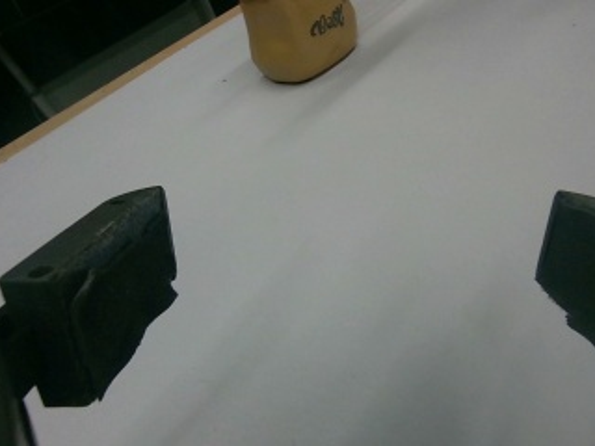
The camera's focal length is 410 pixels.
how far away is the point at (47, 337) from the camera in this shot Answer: Around 68 mm
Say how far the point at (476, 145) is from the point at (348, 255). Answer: Around 89 mm
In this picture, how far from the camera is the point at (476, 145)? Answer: Around 196 mm
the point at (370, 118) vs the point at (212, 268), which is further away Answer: The point at (370, 118)
